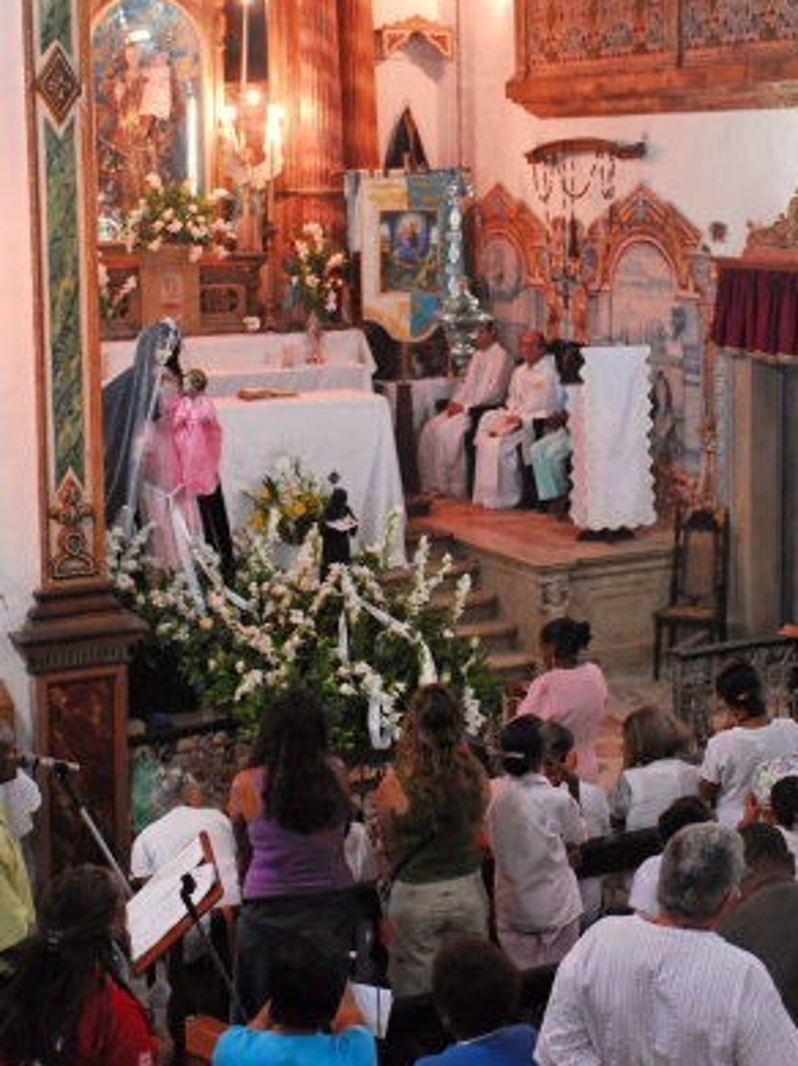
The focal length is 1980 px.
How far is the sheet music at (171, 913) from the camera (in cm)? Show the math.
Opposite edges: (205, 832), (138, 974)
Physical size across the view ≈ 39.1 cm
Size in the image = √((205 - 138)² + (974 - 832)²) = 157 px
Depth = focal length · physical size / size in the image = 1980 · 39.1 / 157 = 493.1 cm
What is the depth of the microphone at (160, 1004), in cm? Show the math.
Opposite edges: (160, 978), (160, 1037)
Physical size across the view ≈ 14.5 cm
Size in the image = 1037 - 978 = 59 px
Depth = focal length · physical size / size in the image = 1980 · 14.5 / 59 = 486.6 cm
